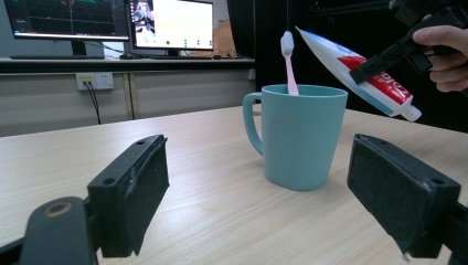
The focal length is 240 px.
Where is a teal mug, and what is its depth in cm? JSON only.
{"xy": [298, 136], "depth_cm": 22.7}
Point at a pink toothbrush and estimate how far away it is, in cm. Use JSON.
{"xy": [288, 62], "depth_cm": 29.7}
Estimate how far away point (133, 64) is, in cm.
106.4
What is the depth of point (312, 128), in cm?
22.1
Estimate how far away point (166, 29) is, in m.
1.71
